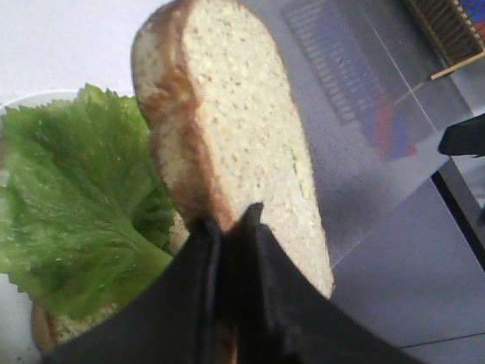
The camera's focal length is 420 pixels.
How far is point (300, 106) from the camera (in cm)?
54.0
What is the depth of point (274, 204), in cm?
14.5
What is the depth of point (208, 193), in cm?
11.3
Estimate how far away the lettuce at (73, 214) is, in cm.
22.2
